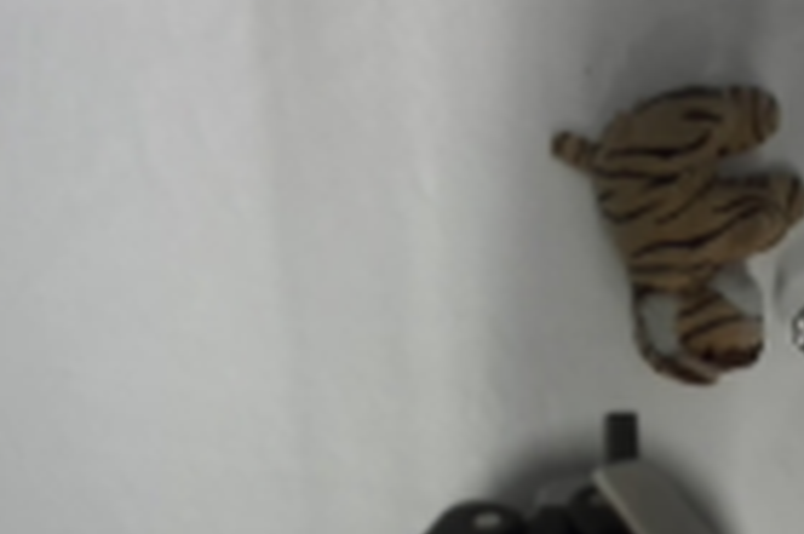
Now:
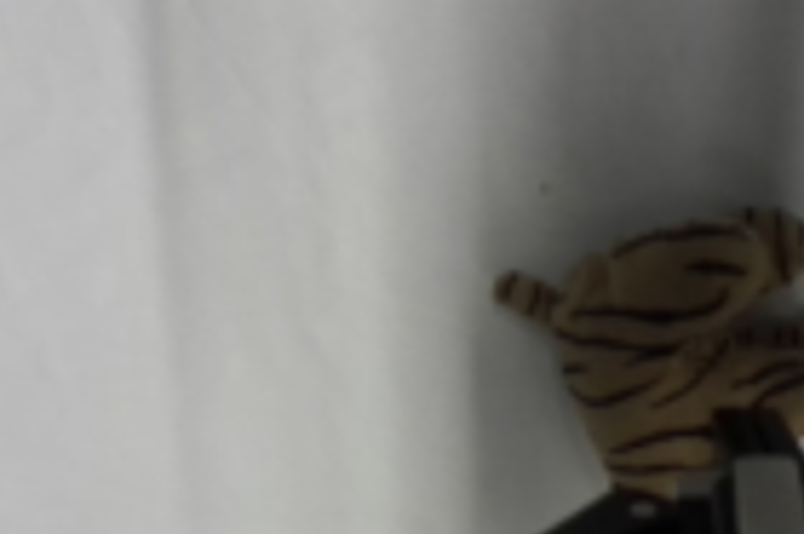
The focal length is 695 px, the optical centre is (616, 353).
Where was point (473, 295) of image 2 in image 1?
[533, 148]
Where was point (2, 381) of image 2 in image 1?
[208, 212]
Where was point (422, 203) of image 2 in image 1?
[498, 82]
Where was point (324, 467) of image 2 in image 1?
[429, 278]
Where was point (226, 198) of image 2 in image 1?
[361, 78]
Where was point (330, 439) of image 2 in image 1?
[433, 257]
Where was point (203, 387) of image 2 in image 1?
[345, 218]
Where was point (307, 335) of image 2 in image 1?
[417, 180]
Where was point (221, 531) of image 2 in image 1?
[357, 323]
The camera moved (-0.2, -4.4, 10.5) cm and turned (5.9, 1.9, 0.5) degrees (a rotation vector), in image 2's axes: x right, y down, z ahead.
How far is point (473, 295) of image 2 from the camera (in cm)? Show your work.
Same point in image 1: (533, 148)
Lens distortion: small
With the camera's turn undone = (533, 148) rotated by (-5.9, -1.9, -0.5) degrees = (510, 224)
Parallax in y = 224 - 295 = -71 px
Pixels from centre = 224 - 353 = -129 px
Depth = (focal length · move down - pixels from centre · move ahead) / parallax = (695 · (-4.4) - (-129) · 10.5) / (-71) = (-3058 - (-1354.5)) / (-71) = -1703.5 / (-71) = 24.0 cm
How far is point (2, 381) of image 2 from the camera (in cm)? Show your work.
Same point in image 1: (208, 212)
Lens distortion: small
With the camera's turn undone = (208, 212) rotated by (-5.9, -1.9, -0.5) degrees = (182, 287)
Parallax in x = 182 - 2 = 180 px
Pixels from centre = 182 - 616 = -434 px
Depth = (focal length · move right - pixels from centre · move ahead) / parallax = (695 · (-0.2) - (-434) · 10.5) / 180 = (-139 - (-4557)) / 180 = 4418 / 180 = 24.5 cm
